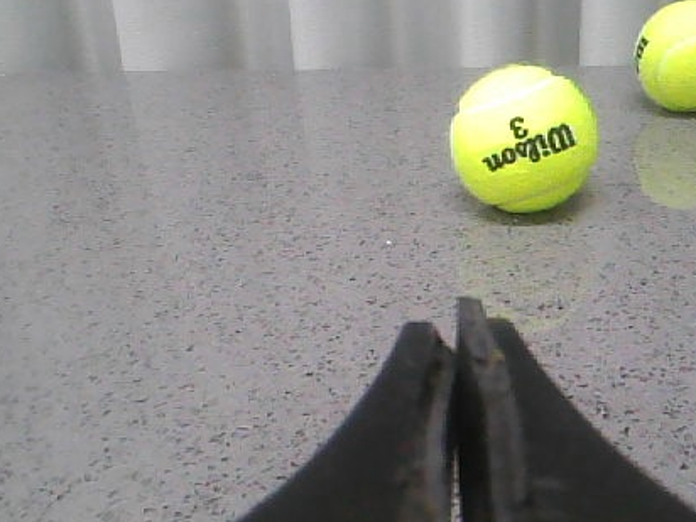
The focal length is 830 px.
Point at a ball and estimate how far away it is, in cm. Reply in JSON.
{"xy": [524, 127], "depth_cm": 37.4}
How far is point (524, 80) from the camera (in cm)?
38.4
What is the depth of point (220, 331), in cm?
31.9
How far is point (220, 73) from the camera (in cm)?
72.4
